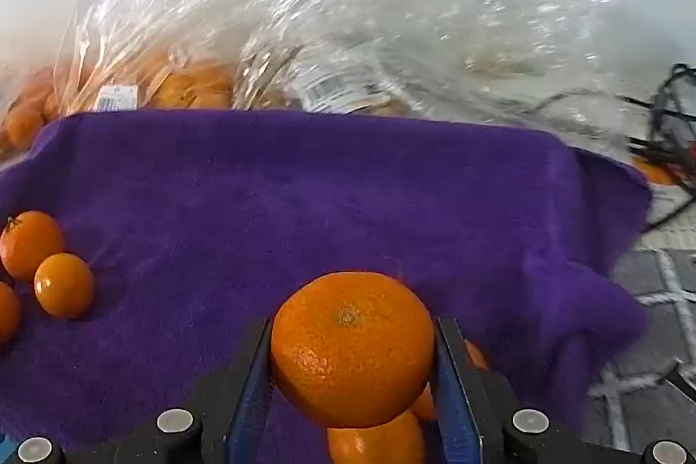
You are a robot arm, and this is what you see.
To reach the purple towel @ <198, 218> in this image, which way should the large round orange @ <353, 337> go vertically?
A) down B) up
B
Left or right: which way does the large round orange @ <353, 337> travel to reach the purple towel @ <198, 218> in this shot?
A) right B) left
B
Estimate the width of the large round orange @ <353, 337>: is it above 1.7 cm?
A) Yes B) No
A
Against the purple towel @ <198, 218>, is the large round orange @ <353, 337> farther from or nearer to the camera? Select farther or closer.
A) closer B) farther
A
